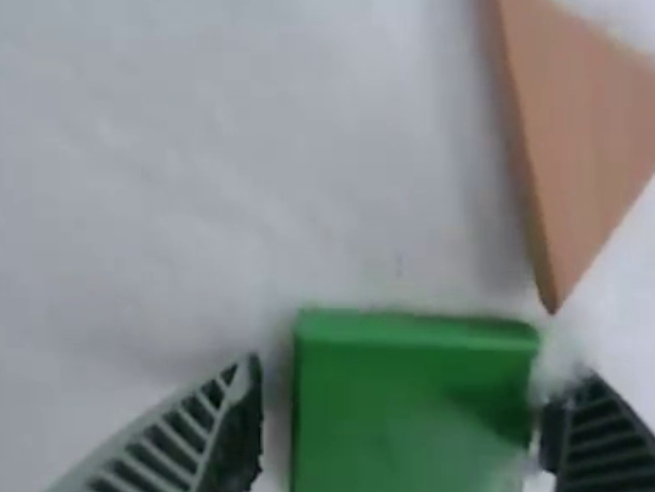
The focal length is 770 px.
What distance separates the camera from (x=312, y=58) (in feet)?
0.318

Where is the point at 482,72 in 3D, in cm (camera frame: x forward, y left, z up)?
(9.8, -2.0, 2.2)

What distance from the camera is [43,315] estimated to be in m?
0.109

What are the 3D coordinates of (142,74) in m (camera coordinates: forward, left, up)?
(0.097, 0.024, 0.022)

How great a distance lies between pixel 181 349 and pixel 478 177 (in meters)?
0.049

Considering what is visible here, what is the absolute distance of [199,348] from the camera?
111mm

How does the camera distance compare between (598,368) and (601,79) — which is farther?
(598,368)

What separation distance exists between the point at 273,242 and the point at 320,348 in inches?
0.62

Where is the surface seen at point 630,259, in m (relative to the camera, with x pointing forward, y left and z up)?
(0.107, -0.042, -0.002)

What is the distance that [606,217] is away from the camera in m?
0.098

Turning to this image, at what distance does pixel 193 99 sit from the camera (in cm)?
9.9

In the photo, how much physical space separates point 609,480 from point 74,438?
7.6cm

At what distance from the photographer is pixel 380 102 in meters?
0.099

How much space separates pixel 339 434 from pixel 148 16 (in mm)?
61

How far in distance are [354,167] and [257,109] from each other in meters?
0.015

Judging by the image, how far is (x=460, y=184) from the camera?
10.3 centimetres

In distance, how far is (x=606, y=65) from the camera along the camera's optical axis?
3.57 inches

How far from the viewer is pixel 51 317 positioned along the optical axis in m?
0.109
